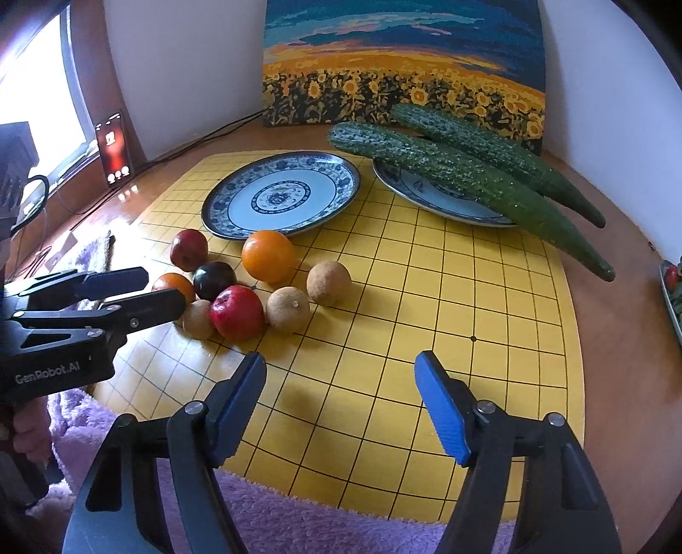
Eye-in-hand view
1. Point to a small red apple.
(237, 312)
2. What's the camera's distance to the sunflower painting located at (403, 64)?
Approx. 29.4 centimetres
3. I'd like to know the distance between pixel (531, 199) and pixel (145, 120).
Approx. 66.9 centimetres
4. Pixel (130, 255) vs pixel (177, 332), which is nearer the lens?
Pixel (177, 332)
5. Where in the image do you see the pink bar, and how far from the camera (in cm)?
The camera can't see the pink bar from here.
